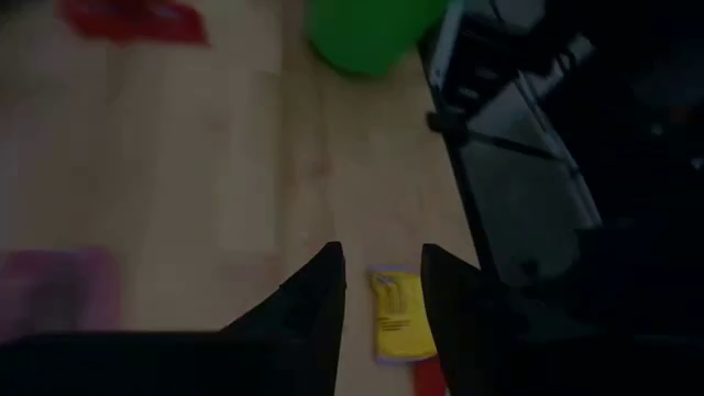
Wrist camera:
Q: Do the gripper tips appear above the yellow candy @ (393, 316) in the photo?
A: yes
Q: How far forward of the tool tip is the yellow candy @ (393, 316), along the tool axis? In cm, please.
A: ~12.4 centimetres
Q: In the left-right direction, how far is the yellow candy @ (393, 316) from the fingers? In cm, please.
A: right 1.8 centimetres
